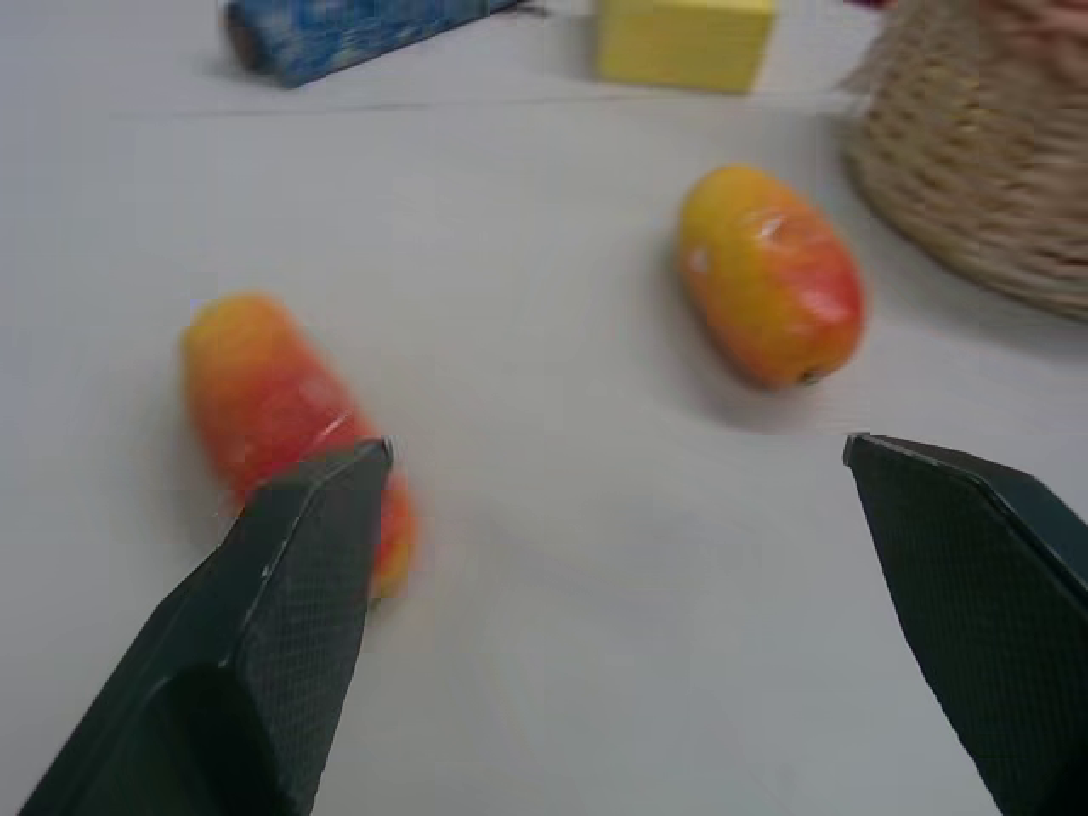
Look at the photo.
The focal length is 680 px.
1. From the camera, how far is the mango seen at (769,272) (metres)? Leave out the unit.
0.228
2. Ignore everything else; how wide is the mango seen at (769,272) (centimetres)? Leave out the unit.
5.3
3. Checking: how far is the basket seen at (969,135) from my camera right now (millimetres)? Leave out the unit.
286
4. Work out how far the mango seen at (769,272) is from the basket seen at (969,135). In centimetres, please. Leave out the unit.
14.0
